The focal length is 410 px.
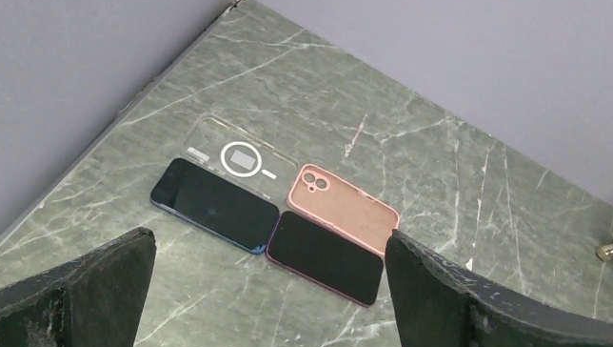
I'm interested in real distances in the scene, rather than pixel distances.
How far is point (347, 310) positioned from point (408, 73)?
448mm

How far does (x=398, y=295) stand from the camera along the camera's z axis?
131 mm

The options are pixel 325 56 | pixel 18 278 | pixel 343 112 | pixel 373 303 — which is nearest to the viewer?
pixel 18 278

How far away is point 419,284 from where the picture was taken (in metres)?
0.112

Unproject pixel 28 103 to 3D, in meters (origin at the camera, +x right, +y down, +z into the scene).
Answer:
(-0.256, -0.064, 0.364)

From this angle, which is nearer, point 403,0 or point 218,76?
point 218,76

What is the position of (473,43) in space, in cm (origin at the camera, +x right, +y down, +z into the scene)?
(26.3, -20.5, 66.8)

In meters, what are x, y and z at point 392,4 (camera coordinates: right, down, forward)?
(0.137, -0.270, 0.672)

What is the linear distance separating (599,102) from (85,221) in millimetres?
749

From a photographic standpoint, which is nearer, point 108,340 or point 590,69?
point 108,340

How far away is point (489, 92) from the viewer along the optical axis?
714mm

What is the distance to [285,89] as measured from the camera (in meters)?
0.641

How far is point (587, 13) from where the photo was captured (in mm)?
584

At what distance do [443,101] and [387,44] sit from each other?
14.5 cm

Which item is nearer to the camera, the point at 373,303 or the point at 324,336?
the point at 324,336

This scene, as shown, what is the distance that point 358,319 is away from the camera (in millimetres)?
479

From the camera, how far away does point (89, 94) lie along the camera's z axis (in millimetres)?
458

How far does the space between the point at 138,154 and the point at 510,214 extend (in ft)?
1.857

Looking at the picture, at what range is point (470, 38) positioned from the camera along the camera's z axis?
665 millimetres

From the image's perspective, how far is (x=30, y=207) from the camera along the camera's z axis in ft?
1.370

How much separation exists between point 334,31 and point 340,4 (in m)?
0.050

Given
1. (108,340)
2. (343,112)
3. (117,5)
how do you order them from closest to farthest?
1. (108,340)
2. (117,5)
3. (343,112)

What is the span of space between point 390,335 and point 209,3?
22.38 inches
